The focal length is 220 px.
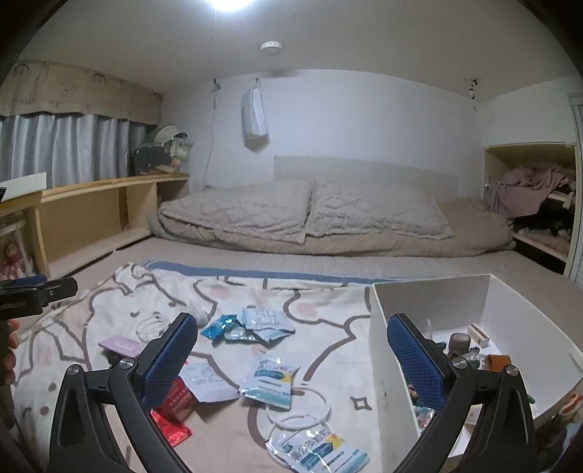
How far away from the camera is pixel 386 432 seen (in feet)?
0.551

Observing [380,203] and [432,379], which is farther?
[380,203]

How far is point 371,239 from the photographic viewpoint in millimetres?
872

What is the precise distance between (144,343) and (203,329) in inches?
5.01

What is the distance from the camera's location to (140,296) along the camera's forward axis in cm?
46.9

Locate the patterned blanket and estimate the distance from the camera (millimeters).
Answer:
(255, 291), 515 millimeters

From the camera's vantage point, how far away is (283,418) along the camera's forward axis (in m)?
0.220

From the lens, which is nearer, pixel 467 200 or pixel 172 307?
pixel 172 307

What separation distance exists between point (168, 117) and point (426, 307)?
5.627 ft

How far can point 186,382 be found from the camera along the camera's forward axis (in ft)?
0.751

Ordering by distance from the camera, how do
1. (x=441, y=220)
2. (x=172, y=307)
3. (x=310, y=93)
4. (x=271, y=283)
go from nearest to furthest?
(x=172, y=307), (x=271, y=283), (x=441, y=220), (x=310, y=93)

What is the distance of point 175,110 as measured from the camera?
115.1 centimetres

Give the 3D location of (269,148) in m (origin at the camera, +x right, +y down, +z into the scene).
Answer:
(-0.138, -0.583, 1.187)

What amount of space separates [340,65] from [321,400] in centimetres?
143.6

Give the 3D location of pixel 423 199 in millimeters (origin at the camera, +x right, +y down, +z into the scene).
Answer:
(645, -254, 963)

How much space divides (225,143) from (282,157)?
1.195ft

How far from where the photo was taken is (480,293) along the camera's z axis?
325 millimetres

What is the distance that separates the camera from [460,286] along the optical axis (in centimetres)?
33.2
